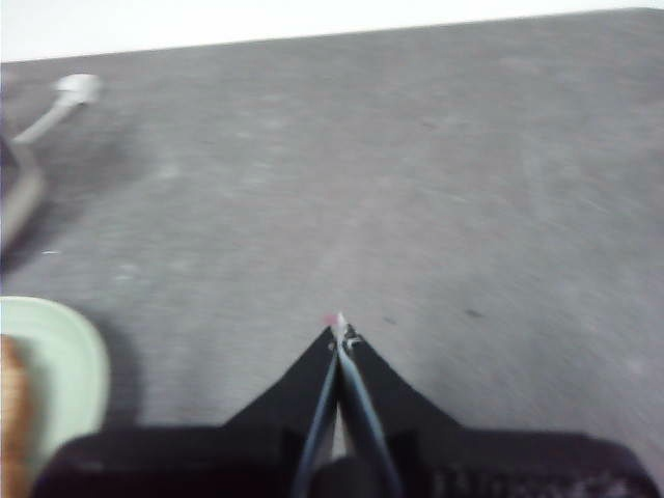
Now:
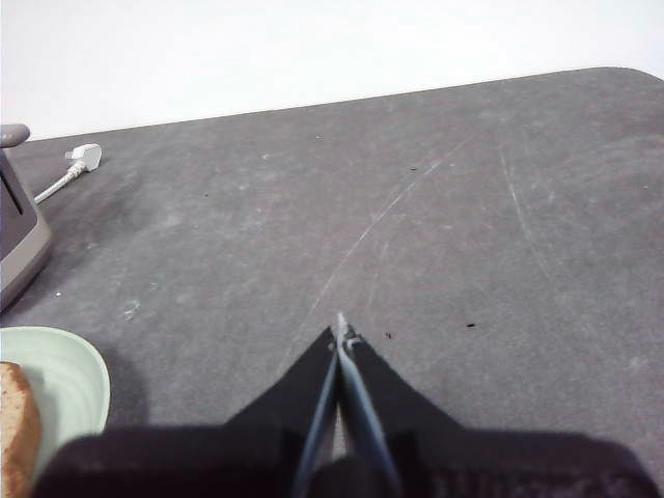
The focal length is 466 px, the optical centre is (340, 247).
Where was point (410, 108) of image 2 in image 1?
[428, 46]
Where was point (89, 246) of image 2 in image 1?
[81, 197]
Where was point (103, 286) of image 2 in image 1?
[97, 245]
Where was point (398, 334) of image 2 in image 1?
[400, 320]
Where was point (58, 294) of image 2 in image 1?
[49, 252]
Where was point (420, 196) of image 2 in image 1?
[432, 159]
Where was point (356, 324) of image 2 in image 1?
[356, 306]
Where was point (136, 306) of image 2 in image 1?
[130, 271]
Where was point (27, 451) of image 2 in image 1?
[23, 432]
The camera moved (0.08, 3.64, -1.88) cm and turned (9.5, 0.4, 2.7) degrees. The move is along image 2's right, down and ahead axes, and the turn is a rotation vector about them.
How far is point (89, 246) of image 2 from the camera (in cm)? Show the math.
In image 1: (81, 197)
Lens distortion: small
Corrected for the turn = (81, 197) rotated by (-9.5, -0.4, -2.7) degrees = (77, 287)
Shift in y = 287 − 246 = 41 px
Pixels from centre = 287 − 247 = 40 px
Depth = (focal length × move down − pixels from centre × move ahead) ÷ shift = (466 × 3.64 − 40 × (-1.88)) ÷ 41 = (1696.24 − (-75.2)) ÷ 41 = 1771.44 ÷ 41 = 43.2 cm
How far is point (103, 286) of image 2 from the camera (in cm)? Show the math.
In image 1: (97, 245)
Lens distortion: small
Corrected for the turn = (97, 245) rotated by (-9.5, -0.4, -2.7) degrees = (91, 335)
Shift in y = 335 − 286 = 49 px
Pixels from centre = 335 − 247 = 88 px
Depth = (focal length × move down − pixels from centre × move ahead) ÷ shift = (466 × 3.64 − 88 × (-1.88)) ÷ 49 = (1696.24 − (-165.44)) ÷ 49 = 1861.68 ÷ 49 = 38.0 cm
